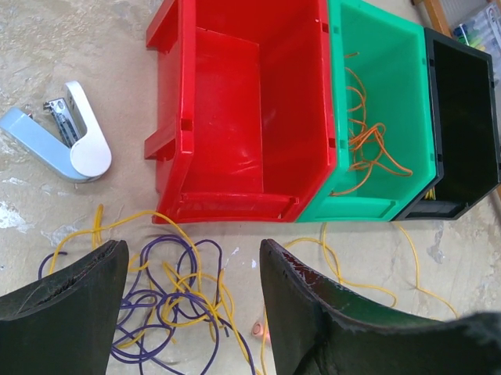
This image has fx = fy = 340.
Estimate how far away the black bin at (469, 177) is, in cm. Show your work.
Real span ≈ 18.3 cm
Edges: (445, 219), (472, 47)
Apparent span = √((472 - 445)² + (219 - 47)²) = 174 px
Distance = focal length · real span / apparent span = 340 · 18.3 / 174 = 35.8 cm
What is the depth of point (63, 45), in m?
0.239
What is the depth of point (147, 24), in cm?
27.1
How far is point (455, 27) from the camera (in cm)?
44.3
